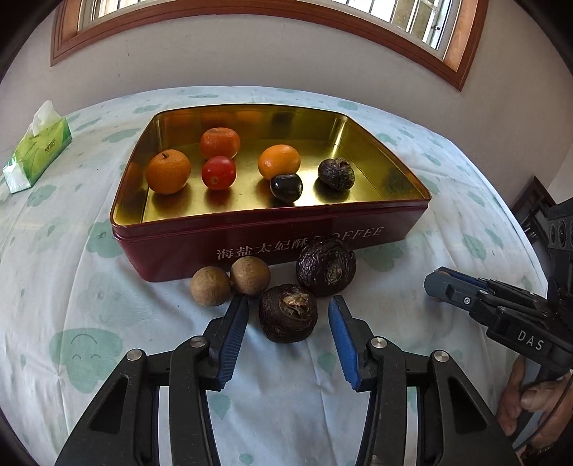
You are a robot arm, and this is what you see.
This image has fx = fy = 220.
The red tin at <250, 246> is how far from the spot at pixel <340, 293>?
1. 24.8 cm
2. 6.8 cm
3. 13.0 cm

2

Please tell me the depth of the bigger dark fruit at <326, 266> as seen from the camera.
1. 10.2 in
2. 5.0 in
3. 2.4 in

2

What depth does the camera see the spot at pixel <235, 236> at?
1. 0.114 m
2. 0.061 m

1

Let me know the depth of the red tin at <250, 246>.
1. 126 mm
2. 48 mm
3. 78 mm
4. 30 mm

1

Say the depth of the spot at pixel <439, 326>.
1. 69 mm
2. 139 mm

2

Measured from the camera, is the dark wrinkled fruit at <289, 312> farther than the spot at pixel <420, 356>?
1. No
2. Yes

2

